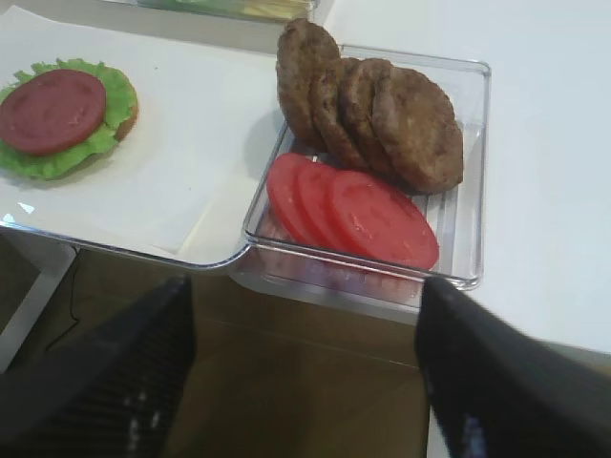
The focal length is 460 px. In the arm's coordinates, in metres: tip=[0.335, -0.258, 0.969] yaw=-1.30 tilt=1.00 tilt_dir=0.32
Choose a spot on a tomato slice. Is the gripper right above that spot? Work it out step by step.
Tomato slice: at (385, 228)
Where the gripper would land: (327, 431)
Gap right in the picture: about 0.038 m
Gap up in the picture: about 0.103 m
Picture right, in the arm's axes = (cos(yaw), sin(yaw)) = (cos(-1.30), sin(-1.30)) = (0.267, -0.964)
Picture up, in the arm's axes = (-sin(yaw), cos(yaw)) = (0.964, 0.267)
Move = gap right * picture right + gap up * picture up = 0.038 * (0.267, -0.964) + 0.103 * (0.964, 0.267) = (0.109, -0.009) m
Goal = tip + move = (0.335, -0.258) + (0.109, -0.009) = (0.444, -0.267) m
Distance to move = sqrt(0.109^2 + (-0.009)^2) = 0.109 m
Lined up (within 0.02 m)? 0.109 >= 0.02, so no
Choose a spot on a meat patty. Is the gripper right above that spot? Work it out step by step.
Meat patty: at (306, 48)
Where the gripper would land: (327, 431)
Gap right in the picture: about -0.006 m
Gap up in the picture: about 0.225 m
Picture right, in the arm's axes = (cos(yaw), sin(yaw)) = (cos(-1.30), sin(-1.30)) = (0.267, -0.964)
Picture up, in the arm's axes = (-sin(yaw), cos(yaw)) = (0.964, 0.267)
Move = gap right * picture right + gap up * picture up = -0.006 * (0.267, -0.964) + 0.225 * (0.964, 0.267) = (0.215, 0.066) m
Goal = tip + move = (0.335, -0.258) + (0.215, 0.066) = (0.550, -0.192) m
Distance to move = sqrt(0.215^2 + 0.066^2) = 0.225 m
Lined up (within 0.02 m)? 0.225 >= 0.02, so no
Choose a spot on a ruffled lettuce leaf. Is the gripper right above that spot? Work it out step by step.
Ruffled lettuce leaf: at (48, 167)
Where the gripper would land: (327, 431)
Gap right in the picture: about -0.194 m
Gap up in the picture: about 0.171 m
Picture right, in the arm's axes = (cos(yaw), sin(yaw)) = (cos(-1.30), sin(-1.30)) = (0.267, -0.964)
Picture up, in the arm's axes = (-sin(yaw), cos(yaw)) = (0.964, 0.267)
Move = gap right * picture right + gap up * picture up = -0.194 * (0.267, -0.964) + 0.171 * (0.964, 0.267) = (0.113, 0.233) m
Goal = tip + move = (0.335, -0.258) + (0.113, 0.233) = (0.448, -0.025) m
Distance to move = sqrt(0.113^2 + 0.233^2) = 0.259 m
Lined up (within 0.02 m)? 0.259 >= 0.02, so no
